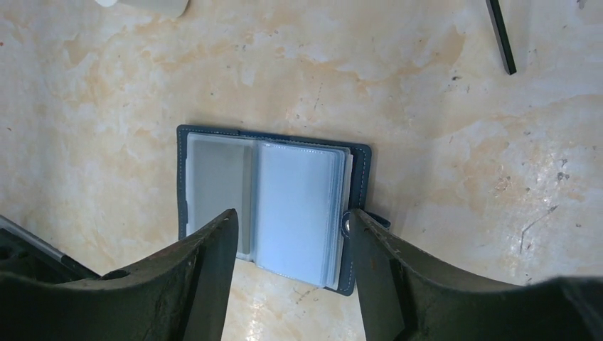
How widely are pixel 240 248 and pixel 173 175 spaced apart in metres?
0.09

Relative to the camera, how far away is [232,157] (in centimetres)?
23.1

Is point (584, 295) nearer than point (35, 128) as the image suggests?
Yes

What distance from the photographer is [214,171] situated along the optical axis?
0.790 ft

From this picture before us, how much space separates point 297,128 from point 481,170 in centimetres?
11.7

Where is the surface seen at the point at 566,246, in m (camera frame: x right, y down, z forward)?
(0.138, 0.038, 0.159)

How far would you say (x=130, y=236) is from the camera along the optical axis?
0.32m

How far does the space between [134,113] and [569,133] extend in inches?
12.80

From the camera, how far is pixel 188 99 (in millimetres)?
257

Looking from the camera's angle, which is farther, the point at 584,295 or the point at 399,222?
the point at 399,222

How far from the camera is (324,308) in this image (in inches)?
8.97

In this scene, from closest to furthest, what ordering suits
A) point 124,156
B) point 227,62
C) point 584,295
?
point 584,295, point 227,62, point 124,156

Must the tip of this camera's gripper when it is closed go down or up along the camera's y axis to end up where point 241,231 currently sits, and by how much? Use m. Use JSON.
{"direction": "down", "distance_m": 0.025}

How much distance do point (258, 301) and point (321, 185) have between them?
123mm

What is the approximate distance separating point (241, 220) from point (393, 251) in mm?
162

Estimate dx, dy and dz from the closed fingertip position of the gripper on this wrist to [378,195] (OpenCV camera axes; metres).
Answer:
(0.054, -0.006, 0.049)

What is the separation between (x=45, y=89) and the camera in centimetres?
34.7

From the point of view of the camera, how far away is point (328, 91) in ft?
0.67

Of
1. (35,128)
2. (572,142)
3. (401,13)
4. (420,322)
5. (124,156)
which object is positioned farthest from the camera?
(35,128)

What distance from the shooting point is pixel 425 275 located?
0.237ft

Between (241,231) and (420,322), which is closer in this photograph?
(420,322)

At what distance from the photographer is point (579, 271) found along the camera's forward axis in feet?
0.52

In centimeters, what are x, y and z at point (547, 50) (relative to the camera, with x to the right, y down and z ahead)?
(12.3, -6.1, 15.1)

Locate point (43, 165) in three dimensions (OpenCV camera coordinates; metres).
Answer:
(-0.318, -0.008, 0.373)

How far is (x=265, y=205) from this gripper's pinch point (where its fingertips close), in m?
0.08

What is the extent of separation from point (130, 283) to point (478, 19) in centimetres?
19.4

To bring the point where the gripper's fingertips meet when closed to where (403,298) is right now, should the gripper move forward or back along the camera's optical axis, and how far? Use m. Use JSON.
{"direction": "back", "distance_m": 0.076}
